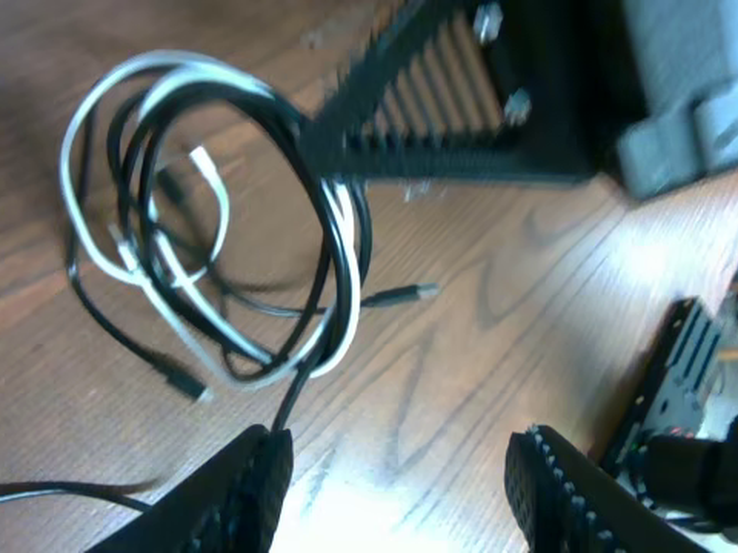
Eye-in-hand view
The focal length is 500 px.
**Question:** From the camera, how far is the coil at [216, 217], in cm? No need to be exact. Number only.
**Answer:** 33

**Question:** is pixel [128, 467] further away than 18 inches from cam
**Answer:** Nope

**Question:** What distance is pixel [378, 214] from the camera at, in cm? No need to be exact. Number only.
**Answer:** 38

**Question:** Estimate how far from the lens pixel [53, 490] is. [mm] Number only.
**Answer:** 265

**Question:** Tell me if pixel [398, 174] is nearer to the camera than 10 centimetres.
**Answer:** Nope

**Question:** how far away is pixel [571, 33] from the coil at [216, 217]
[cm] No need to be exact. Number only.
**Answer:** 26

